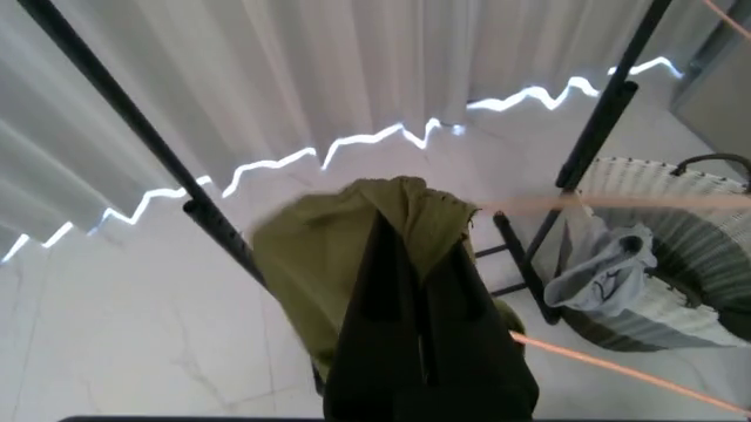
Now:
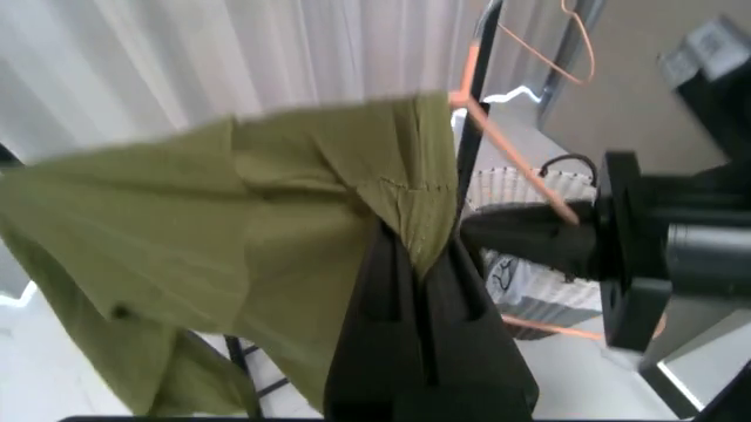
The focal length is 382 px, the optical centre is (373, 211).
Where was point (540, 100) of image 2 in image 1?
[682, 76]
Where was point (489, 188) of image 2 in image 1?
[605, 178]
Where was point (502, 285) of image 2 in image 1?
[603, 294]
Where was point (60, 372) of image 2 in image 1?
[159, 287]
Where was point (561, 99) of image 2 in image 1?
[713, 76]
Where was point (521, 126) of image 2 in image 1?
[651, 105]
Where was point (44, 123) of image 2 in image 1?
[160, 60]
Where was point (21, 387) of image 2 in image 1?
[130, 293]
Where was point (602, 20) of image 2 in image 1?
out of view
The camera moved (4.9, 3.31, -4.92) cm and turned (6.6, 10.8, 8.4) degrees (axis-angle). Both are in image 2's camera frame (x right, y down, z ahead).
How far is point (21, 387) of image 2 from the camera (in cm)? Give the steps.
In image 1: (130, 293)
Lens distortion: small
Corrected for the turn = (130, 293) rotated by (-6.6, -10.8, -8.4) degrees = (22, 406)
Disparity in y = 406 − 387 = 19 px
Pixels from centre = 406 − 211 = 195 px
Depth = (focal length × move down − pixels from centre × move ahead) / disparity = (382 × 3.31 − 195 × (-4.92)) / 19 = (1264.42 − (-959.4)) / 19 = 2223.82 / 19 = 117.0 cm
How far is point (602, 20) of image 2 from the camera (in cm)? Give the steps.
In image 1: out of view, so can't triangulate
Depth ≈ 142.8 cm
